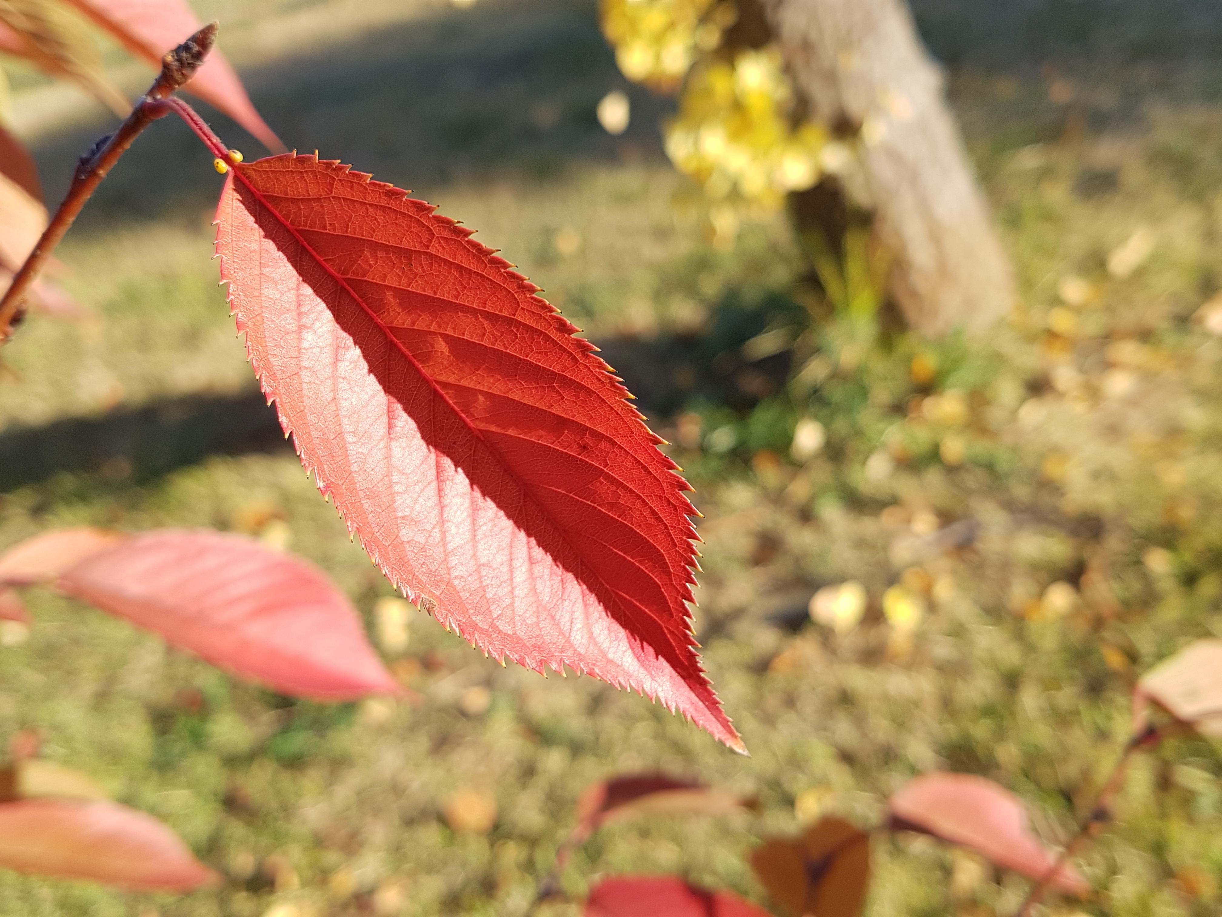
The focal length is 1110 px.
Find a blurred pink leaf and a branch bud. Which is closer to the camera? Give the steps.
Blurred pink leaf: pixel (237, 610), depth ~ 23.7 cm
Branch bud: pixel (183, 61), depth ~ 12.6 cm
Compare the depths: 12.6 < 23.7
Closer to the camera: branch bud
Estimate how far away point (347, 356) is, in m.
0.138
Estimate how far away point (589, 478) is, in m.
0.144
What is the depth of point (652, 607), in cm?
14.8
